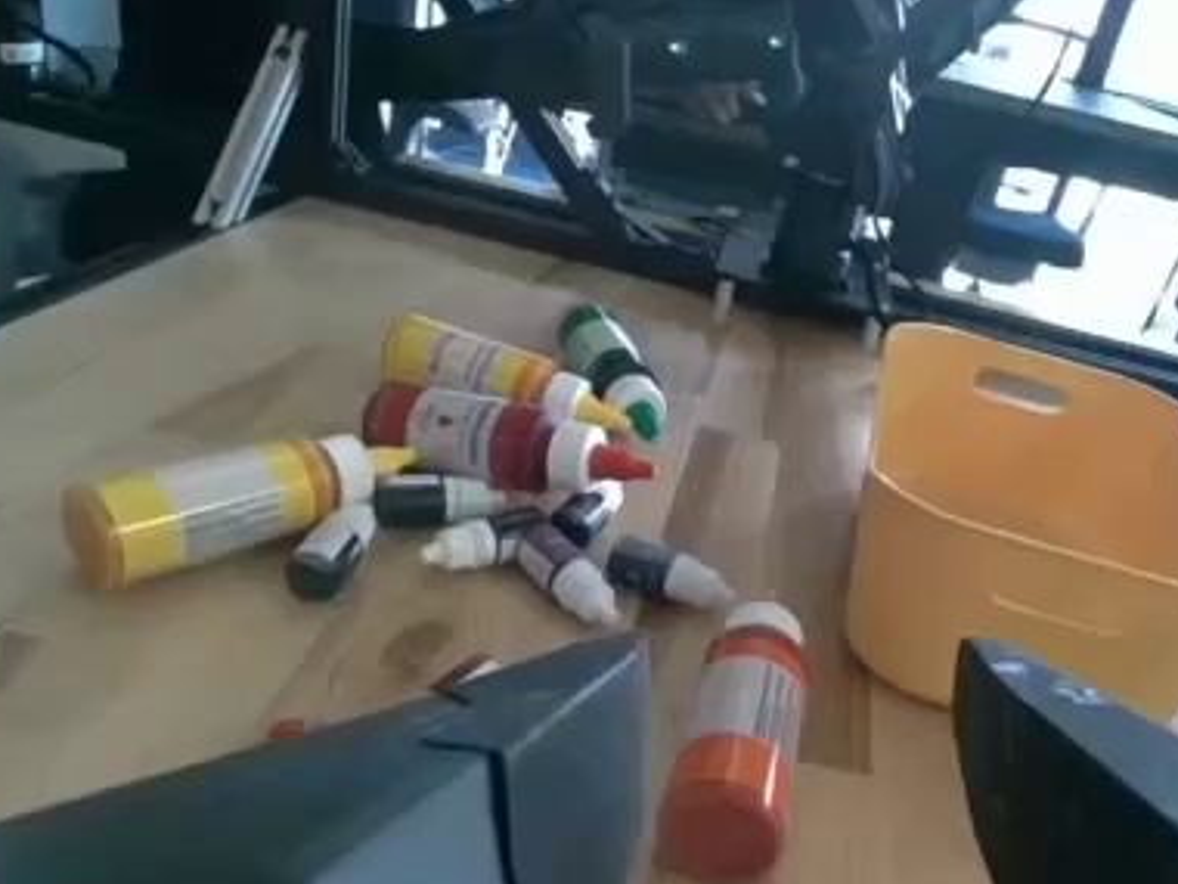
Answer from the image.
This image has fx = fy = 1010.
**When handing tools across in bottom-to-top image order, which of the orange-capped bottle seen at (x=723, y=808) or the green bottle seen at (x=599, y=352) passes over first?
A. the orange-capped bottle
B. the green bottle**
A. the orange-capped bottle

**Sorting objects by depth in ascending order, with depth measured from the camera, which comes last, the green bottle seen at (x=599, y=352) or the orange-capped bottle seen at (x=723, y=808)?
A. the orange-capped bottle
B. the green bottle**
B. the green bottle

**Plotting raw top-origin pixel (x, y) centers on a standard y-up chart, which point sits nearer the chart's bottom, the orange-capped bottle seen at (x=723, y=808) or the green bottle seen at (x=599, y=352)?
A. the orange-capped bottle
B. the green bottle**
B. the green bottle

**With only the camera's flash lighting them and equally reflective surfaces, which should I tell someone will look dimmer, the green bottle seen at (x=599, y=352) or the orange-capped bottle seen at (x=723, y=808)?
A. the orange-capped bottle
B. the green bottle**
B. the green bottle

